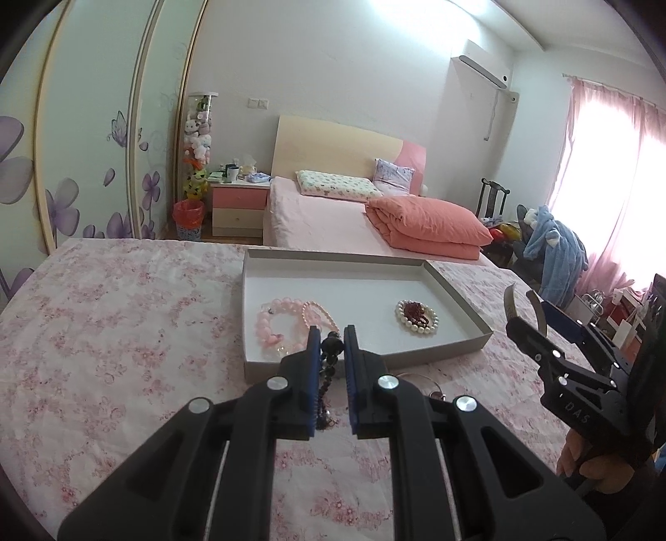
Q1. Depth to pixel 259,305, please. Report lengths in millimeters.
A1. 316 millimeters

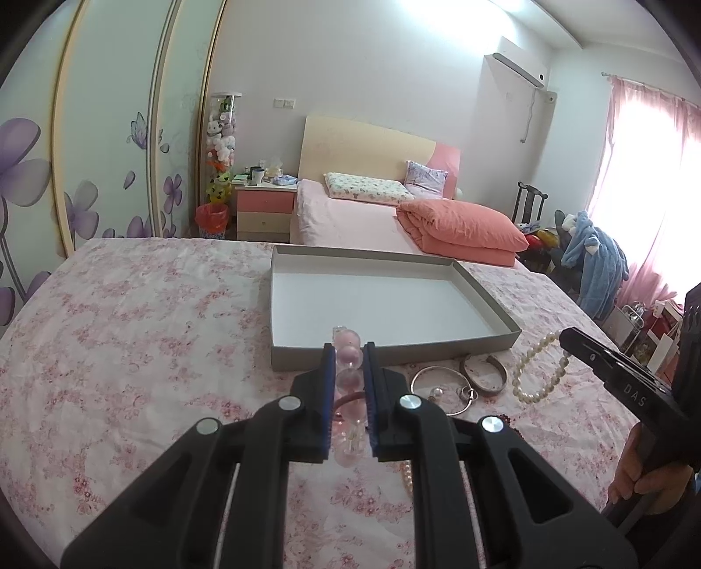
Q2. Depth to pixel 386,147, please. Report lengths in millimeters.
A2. 2093 millimeters

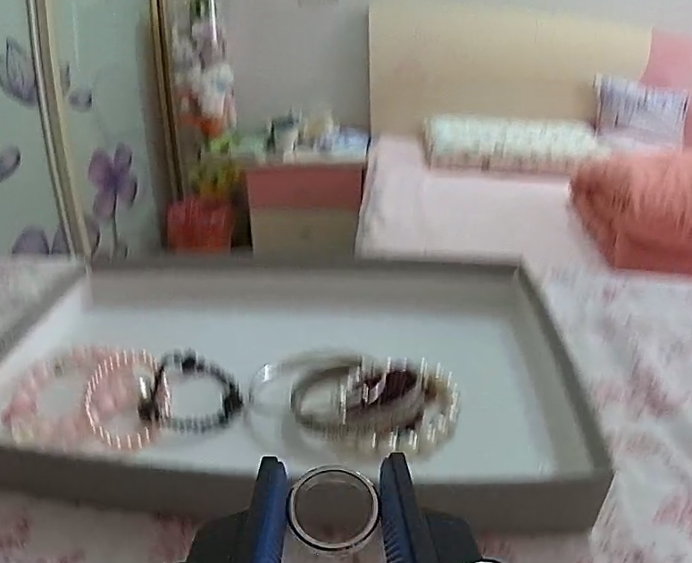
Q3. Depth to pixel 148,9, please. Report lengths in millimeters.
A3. 2006 millimeters

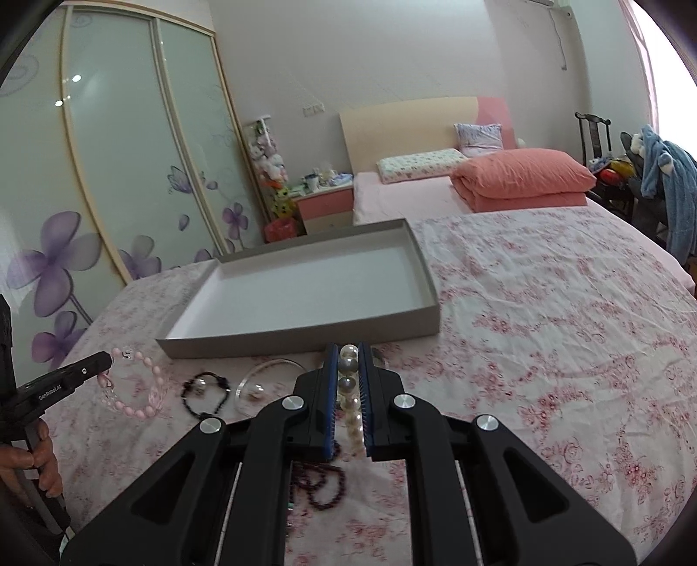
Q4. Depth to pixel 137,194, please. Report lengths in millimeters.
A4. 964 millimeters

